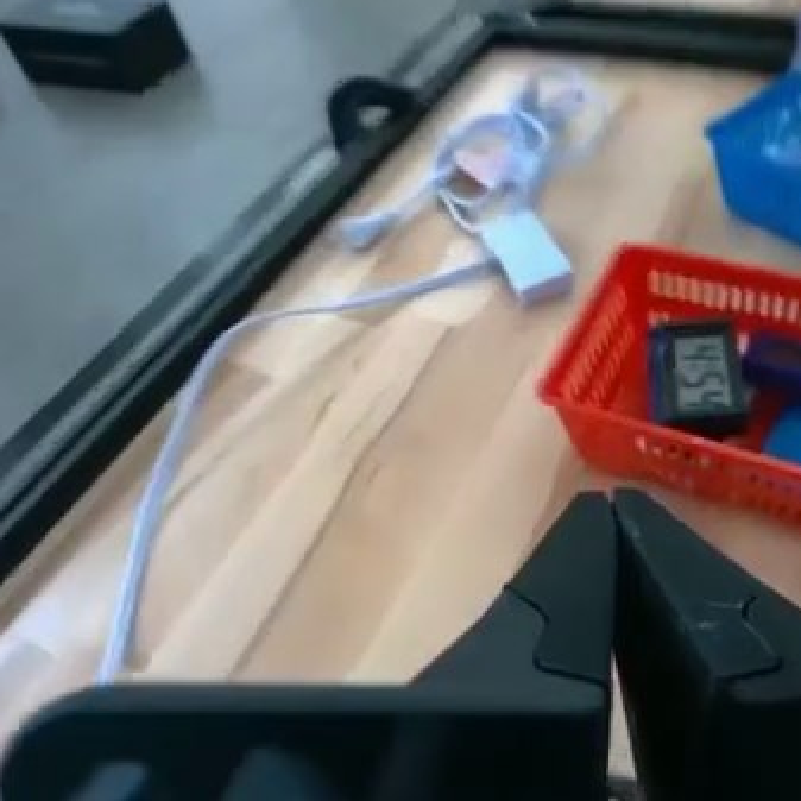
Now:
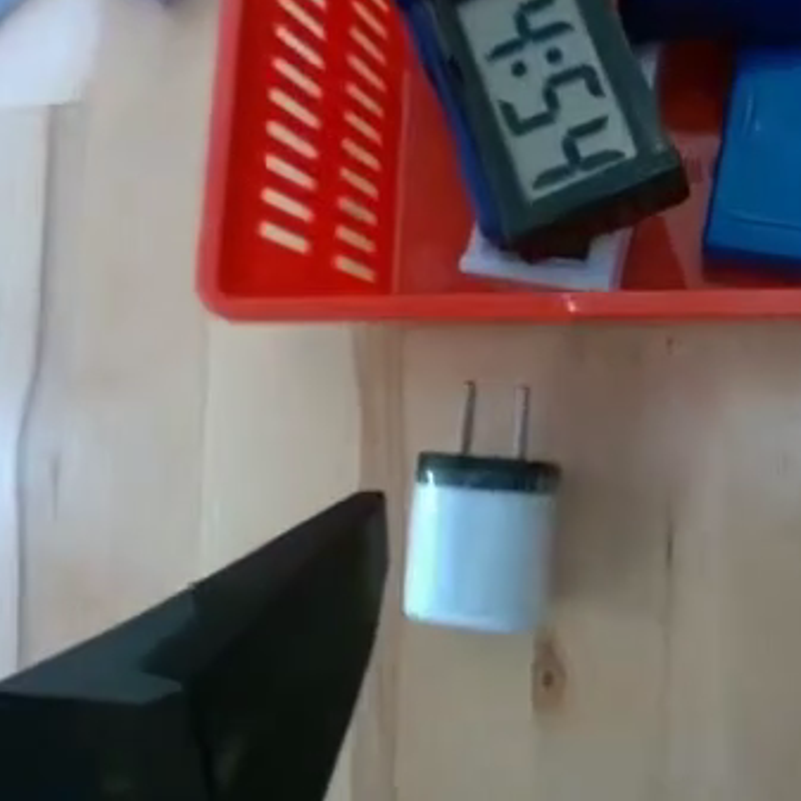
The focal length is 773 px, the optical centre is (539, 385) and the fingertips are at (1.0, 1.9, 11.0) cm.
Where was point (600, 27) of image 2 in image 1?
[731, 362]
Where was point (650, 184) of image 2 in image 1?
[732, 416]
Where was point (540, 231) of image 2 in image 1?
[681, 420]
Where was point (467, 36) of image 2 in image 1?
[675, 349]
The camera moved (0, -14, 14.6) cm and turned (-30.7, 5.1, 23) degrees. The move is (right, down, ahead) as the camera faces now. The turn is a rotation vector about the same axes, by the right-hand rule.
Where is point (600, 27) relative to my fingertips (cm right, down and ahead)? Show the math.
Same point in image 1: (731, 362)
Lens distortion: small
Corrected for the turn = (731, 362) rotated by (30.7, -5.1, -23) degrees = (568, -169)
Disparity in y = -169 - 27 = -196 px
Pixels from centre = -169 - 385 = -554 px
Depth = (focal length * move down - pixels from centre * move ahead) / disparity = (773 * (-14) - (-554) * 14.6) / (-196) = (-10822 - (-8088.4)) / (-196) = -2733.6 / (-196) = 13.9 cm
Right of the camera = (x - centre x) * depth / focal length = (600 - 539) * 13.9 / 773 = 1.1 cm
Down from the camera = (y - centre y) * depth / focal length = (27 - 385) * 13.9 / 773 = -6.4 cm
Offset = (right, down, depth) - fingertips = (1.1, -6.4, 13.9) - (1.0, 1.9, 11.0) = (0.1, -8.3, 2.9) cm
If I closed now, would that point be between the fingertips? no
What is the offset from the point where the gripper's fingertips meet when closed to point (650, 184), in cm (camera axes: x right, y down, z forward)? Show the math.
Same point in image 1: (732, 416)
Lens distortion: small
Corrected for the turn = (732, 416) rotated by (30.7, -5.1, -23) degrees = (590, -98)
Disparity in y = -98 - 184 = -282 px
Pixels from centre = -98 - 385 = -483 px
Depth = (focal length * move down - pixels from centre * move ahead) / disparity = (773 * (-14) - (-483) * 14.6) / (-282) = (-10822 - (-7051.8)) / (-282) = -3770.2 / (-282) = 13.4 cm
Right of the camera = (x - centre x) * depth / focal length = (650 - 539) * 13.4 / 773 = 1.9 cm
Down from the camera = (y - centre y) * depth / focal length = (184 - 385) * 13.4 / 773 = -3.5 cm
Offset = (right, down, depth) - fingertips = (1.9, -3.5, 13.4) - (1.0, 1.9, 11.0) = (0.9, -5.4, 2.4) cm
If I closed now, would that point be between the fingertips? no
